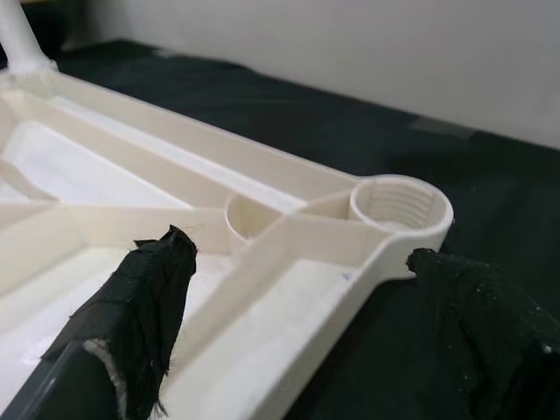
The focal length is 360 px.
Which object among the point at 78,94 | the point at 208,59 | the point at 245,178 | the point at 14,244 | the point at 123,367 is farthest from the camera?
the point at 208,59

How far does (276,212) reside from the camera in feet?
0.662

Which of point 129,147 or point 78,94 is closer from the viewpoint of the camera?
point 129,147

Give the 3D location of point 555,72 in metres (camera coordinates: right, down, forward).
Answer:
(0.249, -0.124, 0.313)

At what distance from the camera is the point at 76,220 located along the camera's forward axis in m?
0.205

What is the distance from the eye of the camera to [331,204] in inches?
8.04

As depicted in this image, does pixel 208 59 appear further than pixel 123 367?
Yes

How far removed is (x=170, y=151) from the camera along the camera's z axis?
0.972 ft

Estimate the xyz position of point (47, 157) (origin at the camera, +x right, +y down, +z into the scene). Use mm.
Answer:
(-195, -46, 300)

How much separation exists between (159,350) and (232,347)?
8.6 cm

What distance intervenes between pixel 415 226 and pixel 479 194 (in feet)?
0.275

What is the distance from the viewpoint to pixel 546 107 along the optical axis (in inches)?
12.96

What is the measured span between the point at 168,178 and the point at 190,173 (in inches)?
0.86

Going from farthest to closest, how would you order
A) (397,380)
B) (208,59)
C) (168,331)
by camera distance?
(208,59)
(397,380)
(168,331)

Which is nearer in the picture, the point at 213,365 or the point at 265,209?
the point at 213,365

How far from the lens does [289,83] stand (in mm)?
437

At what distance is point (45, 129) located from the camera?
1.105 feet

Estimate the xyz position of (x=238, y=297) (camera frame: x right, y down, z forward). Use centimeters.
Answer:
(-1.9, 4.1, 17.0)

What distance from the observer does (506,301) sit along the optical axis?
68mm

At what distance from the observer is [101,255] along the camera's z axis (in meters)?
0.207

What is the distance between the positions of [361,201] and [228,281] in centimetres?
8.7

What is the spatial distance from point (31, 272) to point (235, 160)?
14.3cm

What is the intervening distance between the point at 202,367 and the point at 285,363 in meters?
0.038
